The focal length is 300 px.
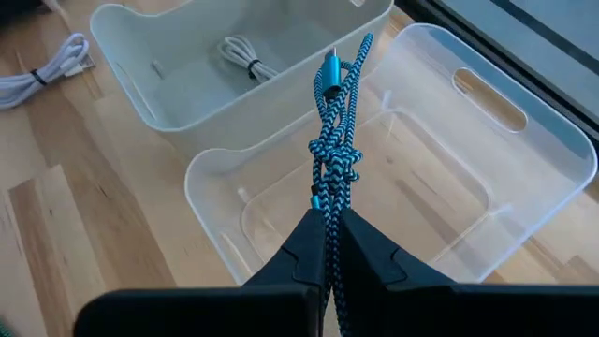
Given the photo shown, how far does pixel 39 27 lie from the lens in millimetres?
336

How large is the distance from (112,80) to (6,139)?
10.6 centimetres

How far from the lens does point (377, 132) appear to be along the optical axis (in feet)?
0.861

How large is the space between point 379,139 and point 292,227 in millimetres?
105

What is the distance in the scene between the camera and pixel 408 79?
0.933 feet

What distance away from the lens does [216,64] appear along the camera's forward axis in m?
0.299

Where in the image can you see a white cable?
(241, 54)

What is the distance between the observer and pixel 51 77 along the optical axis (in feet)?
0.958

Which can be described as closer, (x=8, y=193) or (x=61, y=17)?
(x=8, y=193)

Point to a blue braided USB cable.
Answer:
(333, 140)

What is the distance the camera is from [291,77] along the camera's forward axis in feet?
0.639

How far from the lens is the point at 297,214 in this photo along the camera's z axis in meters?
0.236

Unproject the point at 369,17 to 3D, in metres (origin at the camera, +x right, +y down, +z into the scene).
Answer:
(0.052, -0.124, 0.246)

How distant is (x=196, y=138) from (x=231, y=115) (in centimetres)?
2.6

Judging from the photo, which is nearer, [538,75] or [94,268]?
[94,268]

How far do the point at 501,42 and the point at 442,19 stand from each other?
5.9 cm

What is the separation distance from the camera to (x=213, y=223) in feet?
0.778

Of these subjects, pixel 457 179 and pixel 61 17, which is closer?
pixel 457 179

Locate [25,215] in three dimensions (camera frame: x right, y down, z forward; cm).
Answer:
(-22.8, 3.7, 24.5)

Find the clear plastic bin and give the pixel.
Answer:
(440, 178)
